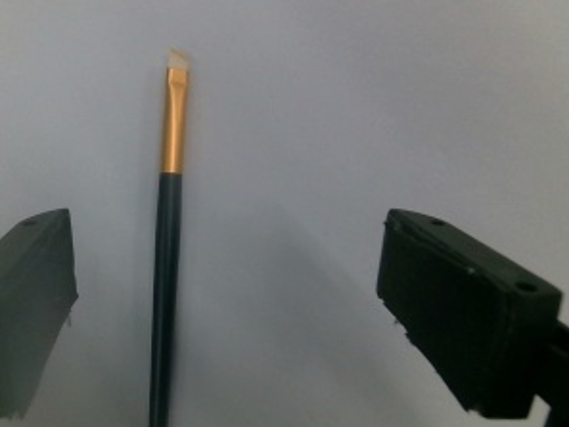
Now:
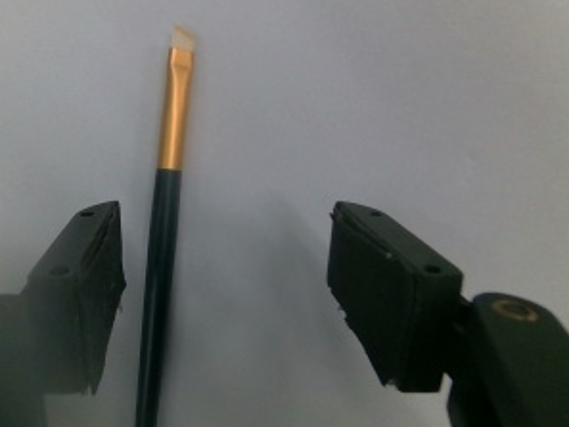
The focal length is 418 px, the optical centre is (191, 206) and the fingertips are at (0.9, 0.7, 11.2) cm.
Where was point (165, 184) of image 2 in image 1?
[168, 187]
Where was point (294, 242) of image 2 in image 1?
[303, 254]
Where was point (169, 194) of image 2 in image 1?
[172, 197]
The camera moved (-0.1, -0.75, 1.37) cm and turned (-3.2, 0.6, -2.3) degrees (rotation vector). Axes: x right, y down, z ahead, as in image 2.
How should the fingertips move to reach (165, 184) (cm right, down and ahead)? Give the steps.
Match in image 1: (168, 187)
Lens distortion: small
With the camera's turn undone = (168, 187) rotated by (3.2, -0.6, 2.3) degrees = (165, 163)
Parallax in y = 163 - 184 = -21 px
Pixels from centre = 163 - 206 = -43 px
Depth = (focal length × move down - pixels from centre × move ahead) / parallax = (418 × (-0.75) - (-43) × 1.37) / (-21) = (-313.5 - (-58.91)) / (-21) = -254.59 / (-21) = 12.1 cm
Right of the camera = (x - centre x) × depth / focal length = (165 - 191) × 12.1 / 418 = -0.8 cm
Down from the camera = (y - centre y) × depth / focal length = (184 - 206) × 12.1 / 418 = -0.6 cm
Offset = (right, down, depth) - fingertips = (-0.8, -0.6, 12.1) - (0.9, 0.7, 11.2) = (-1.7, -1.3, 0.9) cm
Between the fingers? maybe
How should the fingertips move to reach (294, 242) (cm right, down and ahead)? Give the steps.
Match in image 1: (303, 254)
Lens distortion: small
With the camera's turn undone = (303, 254) rotated by (3.2, -0.6, 2.3) degrees = (296, 235)
Parallax in y = 235 - 242 = -7 px, too small to triangulate
Estimated depth ≈ 12.6 cm
Right of the camera = (x - centre x) × depth / focal length = (294 - 191) × 12.6 / 418 = 3.1 cm
Down from the camera = (y - centre y) × depth / focal length = (242 - 206) × 12.6 / 418 = 1.1 cm
Offset = (right, down, depth) - fingertips = (3.1, 1.1, 12.6) - (0.9, 0.7, 11.2) = (2.2, 0.4, 1.4) cm
Between the fingers? maybe
